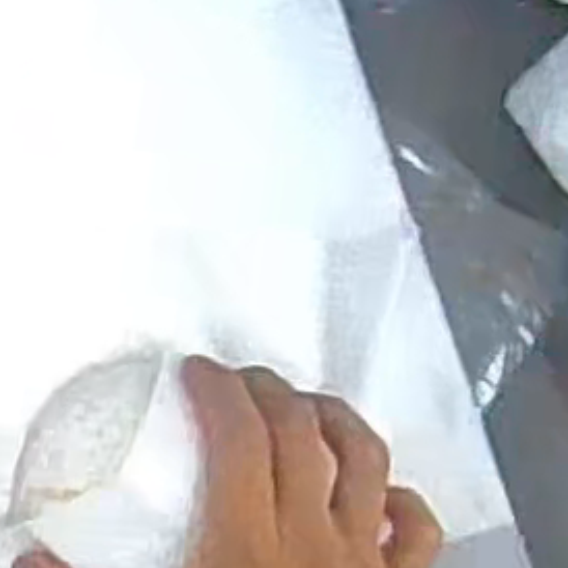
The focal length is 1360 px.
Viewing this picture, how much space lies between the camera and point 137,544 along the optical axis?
0.436 m

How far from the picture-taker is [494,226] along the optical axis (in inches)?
19.83

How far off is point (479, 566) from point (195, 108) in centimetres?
19.4

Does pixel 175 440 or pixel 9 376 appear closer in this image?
pixel 175 440

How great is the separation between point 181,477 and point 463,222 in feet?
0.479

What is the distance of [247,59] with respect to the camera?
1.655ft

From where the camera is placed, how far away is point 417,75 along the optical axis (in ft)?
1.678

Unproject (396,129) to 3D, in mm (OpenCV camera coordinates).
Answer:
(42, -58, 510)

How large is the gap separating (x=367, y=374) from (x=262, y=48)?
0.417 ft

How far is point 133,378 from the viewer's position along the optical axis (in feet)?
1.502

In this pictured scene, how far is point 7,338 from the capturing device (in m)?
0.501

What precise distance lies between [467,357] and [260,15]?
148mm

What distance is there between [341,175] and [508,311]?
7.8 cm

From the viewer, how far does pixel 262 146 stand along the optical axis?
504mm

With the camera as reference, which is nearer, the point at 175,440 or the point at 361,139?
the point at 175,440

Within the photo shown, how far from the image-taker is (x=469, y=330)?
19.55 inches

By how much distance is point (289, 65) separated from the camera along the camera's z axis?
1.646ft

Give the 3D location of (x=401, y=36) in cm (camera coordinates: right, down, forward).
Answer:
(4.4, -9.4, 51.1)

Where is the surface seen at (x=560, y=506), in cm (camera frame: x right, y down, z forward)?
(10.0, 8.1, 50.2)

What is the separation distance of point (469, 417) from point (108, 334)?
5.31 inches
